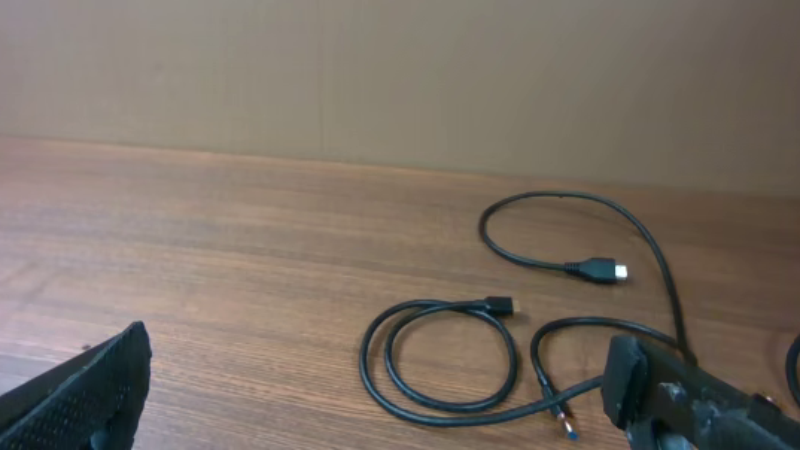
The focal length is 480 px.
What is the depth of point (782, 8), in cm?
49.8
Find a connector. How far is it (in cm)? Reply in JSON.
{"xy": [599, 270], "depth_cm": 41.3}
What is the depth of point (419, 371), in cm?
33.0
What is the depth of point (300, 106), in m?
0.640
